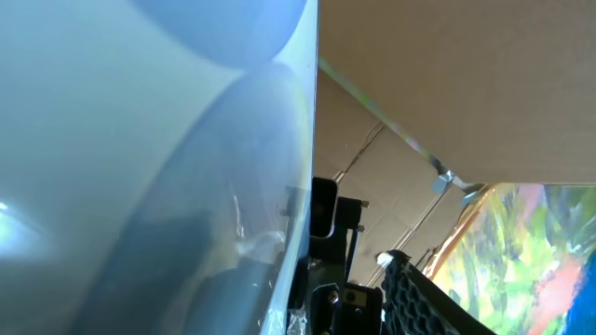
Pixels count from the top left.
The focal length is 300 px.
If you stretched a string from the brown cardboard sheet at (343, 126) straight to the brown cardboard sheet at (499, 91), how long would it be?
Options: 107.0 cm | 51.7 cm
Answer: 51.7 cm
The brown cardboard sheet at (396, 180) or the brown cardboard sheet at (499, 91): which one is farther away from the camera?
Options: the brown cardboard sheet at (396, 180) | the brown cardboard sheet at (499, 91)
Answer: the brown cardboard sheet at (396, 180)
